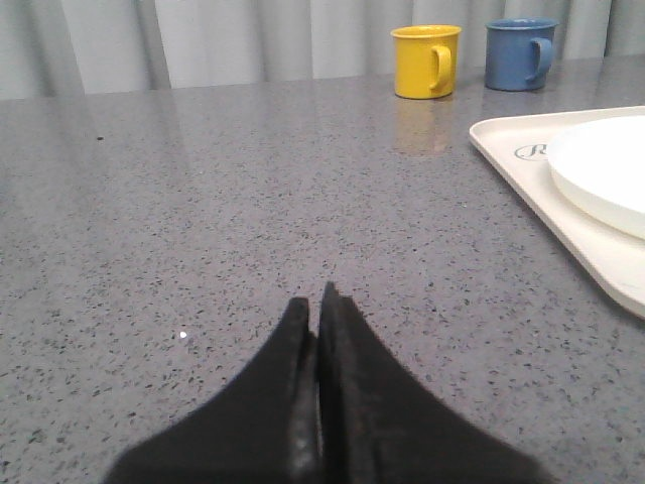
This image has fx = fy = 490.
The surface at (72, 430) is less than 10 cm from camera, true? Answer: No
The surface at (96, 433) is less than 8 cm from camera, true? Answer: No
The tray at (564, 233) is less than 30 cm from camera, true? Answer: Yes
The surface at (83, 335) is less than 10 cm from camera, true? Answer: No
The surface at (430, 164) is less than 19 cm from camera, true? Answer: No
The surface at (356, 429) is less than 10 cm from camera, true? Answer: Yes
